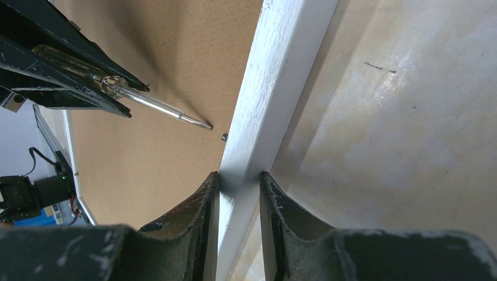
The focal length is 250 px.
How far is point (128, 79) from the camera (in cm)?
16.2
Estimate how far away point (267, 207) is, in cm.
10.5
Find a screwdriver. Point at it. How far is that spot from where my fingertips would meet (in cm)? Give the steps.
Where the fingertips would meet: at (241, 177), depth ~ 14.9 cm
Screwdriver: at (112, 84), depth ~ 15.7 cm
Ahead = object depth - fingertip depth = 15.7 - 14.9 = 0.8 cm
Right of the fingertips ~ -8.1 cm
Down from the fingertips ~ -5.6 cm
Total distance = sqrt(ahead**2 + right**2 + down**2) = sqrt(0.8**2 + (-8.1)**2 + (-5.6)**2) = 9.9 cm
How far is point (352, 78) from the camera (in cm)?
10.7
